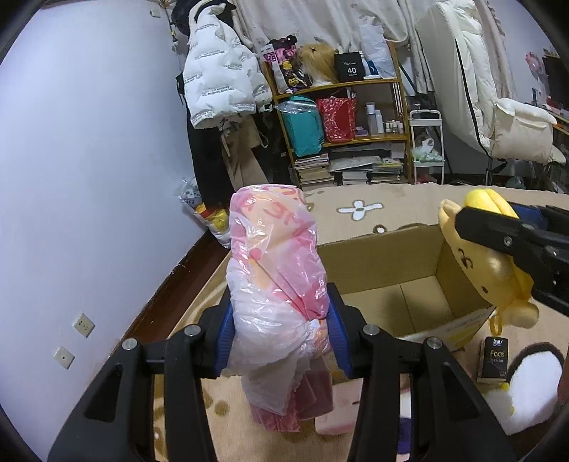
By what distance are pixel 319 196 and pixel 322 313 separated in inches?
22.22

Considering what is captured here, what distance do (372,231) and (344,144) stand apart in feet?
2.88

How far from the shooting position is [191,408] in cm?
4.1

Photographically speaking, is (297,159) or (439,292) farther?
(297,159)

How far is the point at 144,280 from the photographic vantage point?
97.0 centimetres

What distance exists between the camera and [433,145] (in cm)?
93.1

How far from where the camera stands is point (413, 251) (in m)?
0.27

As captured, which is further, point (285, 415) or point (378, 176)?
point (378, 176)

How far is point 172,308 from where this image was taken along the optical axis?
3.512 feet

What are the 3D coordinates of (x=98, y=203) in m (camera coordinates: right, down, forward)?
(-0.843, -0.132, 0.744)

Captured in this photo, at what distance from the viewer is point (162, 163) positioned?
1065 millimetres

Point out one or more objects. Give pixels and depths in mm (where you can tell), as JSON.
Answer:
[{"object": "black-and-white plush", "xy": [530, 387]}, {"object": "cluttered wooden shelf", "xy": [341, 124], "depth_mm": 1039}, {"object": "wall", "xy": [89, 178]}, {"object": "small black packet", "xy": [494, 359]}, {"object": "open cardboard box", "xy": [386, 254], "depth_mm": 279}, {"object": "hanging white jacket", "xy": [221, 82], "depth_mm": 739}]

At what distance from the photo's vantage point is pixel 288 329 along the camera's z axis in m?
0.09

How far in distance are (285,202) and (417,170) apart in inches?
48.60

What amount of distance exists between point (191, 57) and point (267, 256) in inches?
42.27

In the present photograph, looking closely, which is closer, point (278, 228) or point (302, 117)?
point (278, 228)

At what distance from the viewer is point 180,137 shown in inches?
45.37

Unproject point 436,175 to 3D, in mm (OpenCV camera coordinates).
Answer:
(976, -354, 1095)
